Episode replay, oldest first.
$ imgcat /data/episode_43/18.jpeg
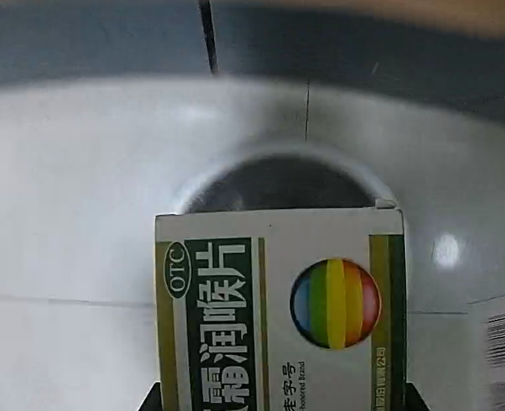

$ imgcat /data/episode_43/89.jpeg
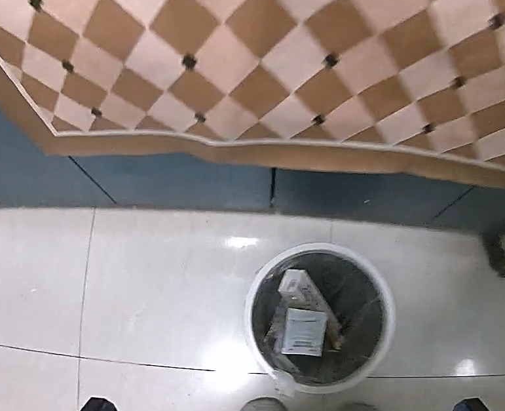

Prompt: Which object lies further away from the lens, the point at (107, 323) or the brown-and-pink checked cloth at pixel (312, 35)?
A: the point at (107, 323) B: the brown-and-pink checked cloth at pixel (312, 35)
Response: A

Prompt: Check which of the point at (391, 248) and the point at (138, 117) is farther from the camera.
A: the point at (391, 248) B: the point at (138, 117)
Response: A

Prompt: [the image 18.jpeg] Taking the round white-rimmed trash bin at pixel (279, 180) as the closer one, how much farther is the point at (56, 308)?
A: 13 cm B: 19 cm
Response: B

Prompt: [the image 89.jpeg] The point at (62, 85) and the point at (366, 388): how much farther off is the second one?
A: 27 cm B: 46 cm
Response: B

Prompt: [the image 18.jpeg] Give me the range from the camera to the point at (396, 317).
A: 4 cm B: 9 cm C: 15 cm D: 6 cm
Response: B

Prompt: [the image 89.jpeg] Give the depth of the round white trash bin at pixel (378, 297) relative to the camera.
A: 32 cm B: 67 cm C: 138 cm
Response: B

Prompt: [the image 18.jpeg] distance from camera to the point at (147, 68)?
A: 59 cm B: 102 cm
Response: A

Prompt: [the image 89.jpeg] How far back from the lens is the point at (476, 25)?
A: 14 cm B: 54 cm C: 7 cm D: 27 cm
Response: D

